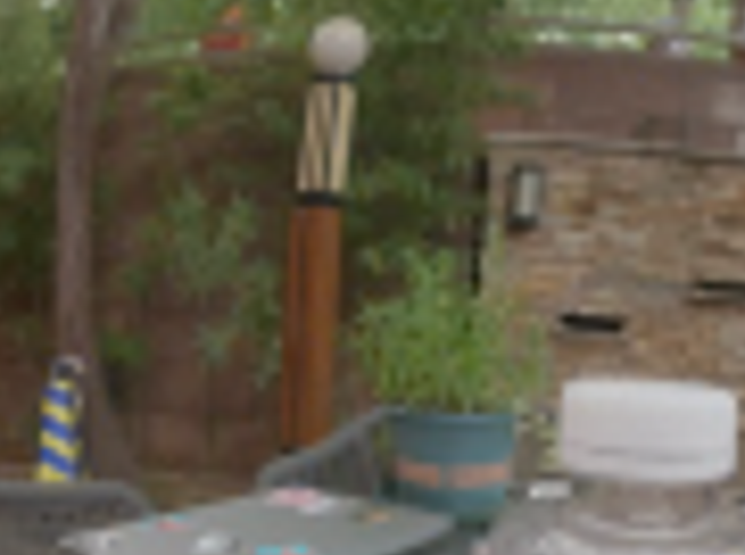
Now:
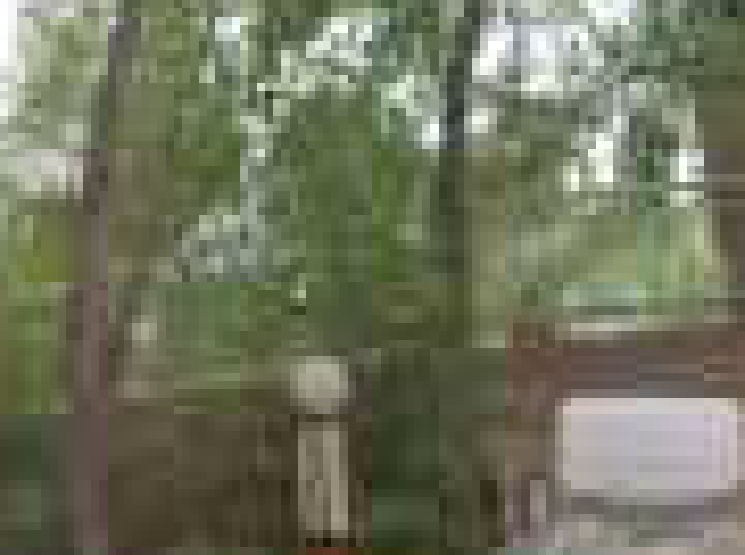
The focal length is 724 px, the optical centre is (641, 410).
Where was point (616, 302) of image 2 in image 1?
[632, 21]
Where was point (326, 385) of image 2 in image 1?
[347, 45]
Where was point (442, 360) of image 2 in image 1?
[467, 37]
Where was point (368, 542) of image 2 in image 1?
[359, 205]
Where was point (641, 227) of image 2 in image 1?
out of view
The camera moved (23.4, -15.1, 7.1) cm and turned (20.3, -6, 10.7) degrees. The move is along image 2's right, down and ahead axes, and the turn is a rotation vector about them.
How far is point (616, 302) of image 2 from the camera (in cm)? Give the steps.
Match in image 1: (632, 21)
Lens distortion: too large to triangulate
Depth ~ 367.0 cm
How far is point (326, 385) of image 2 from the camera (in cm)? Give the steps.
Match in image 1: (347, 45)
Lens distortion: too large to triangulate
Depth ~ 262.5 cm
